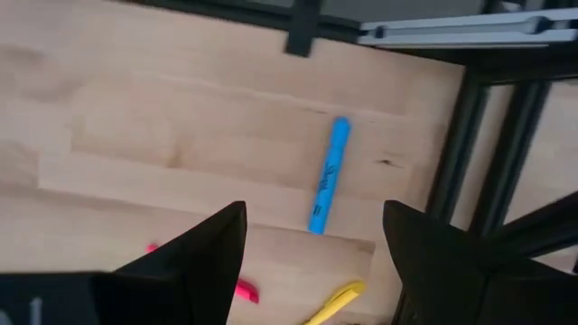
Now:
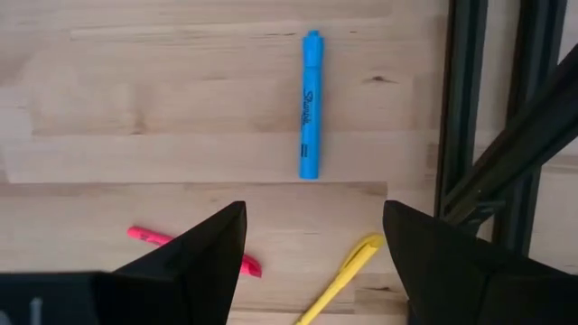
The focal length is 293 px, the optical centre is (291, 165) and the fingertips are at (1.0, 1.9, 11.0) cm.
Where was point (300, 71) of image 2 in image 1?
[324, 144]
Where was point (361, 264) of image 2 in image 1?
[343, 304]
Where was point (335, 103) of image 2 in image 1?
[348, 174]
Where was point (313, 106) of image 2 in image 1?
[332, 177]
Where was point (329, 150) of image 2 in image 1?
[336, 210]
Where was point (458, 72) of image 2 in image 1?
[448, 172]
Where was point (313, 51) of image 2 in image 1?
[340, 135]
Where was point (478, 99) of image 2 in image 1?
[459, 194]
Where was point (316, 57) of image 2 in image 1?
[342, 140]
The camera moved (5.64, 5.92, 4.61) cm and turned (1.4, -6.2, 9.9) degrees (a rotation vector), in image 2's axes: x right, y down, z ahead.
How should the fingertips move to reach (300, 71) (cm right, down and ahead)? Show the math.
In image 1: (324, 144)
Lens distortion: small
With the camera's turn undone = (324, 144) rotated by (-1.4, 6.2, -9.9) degrees = (353, 143)
Shift in y = 143 - 71 = 72 px
Pixels from centre = 143 - 165 = -22 px
Depth = (focal length * move down - pixels from centre * move ahead) / shift = (293 * 5.92 - (-22) * 4.61) / 72 = (1734.56 - (-101.42)) / 72 = 1835.98 / 72 = 25.5 cm
Right of the camera = (x - centre x) * depth / focal length = (300 - 291) * 25.5 / 293 = 0.8 cm
Down from the camera = (y - centre y) * depth / focal length = (71 - 165) * 25.5 / 293 = -8.2 cm
From the fingertips = (right, down, depth) - fingertips = (0.8, -8.2, 25.5) - (1.0, 1.9, 11.0) = (-0.2, -10.1, 14.5) cm
Would closing now pinch that exact spot? no
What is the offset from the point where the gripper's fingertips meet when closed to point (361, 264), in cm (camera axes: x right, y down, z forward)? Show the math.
In image 1: (343, 304)
Lens distortion: small
With the camera's turn undone = (343, 304) rotated by (-1.4, 6.2, -9.9) degrees = (402, 303)
Shift in x = 402 - 361 = 41 px
Pixels from centre = 402 - 291 = 111 px
Depth = (focal length * move right - pixels from centre * move ahead) / shift = (293 * 5.64 - 111 * 4.61) / 41 = (1652.52 - 511.71) / 41 = 1140.81 / 41 = 27.8 cm
Right of the camera = (x - centre x) * depth / focal length = (361 - 291) * 27.8 / 293 = 6.6 cm
Down from the camera = (y - centre y) * depth / focal length = (264 - 165) * 27.8 / 293 = 9.4 cm
From the fingertips = (right, down, depth) - fingertips = (6.6, 9.4, 27.8) - (1.0, 1.9, 11.0) = (5.6, 7.5, 16.8) cm
Would closing now pinch that exact spot? no
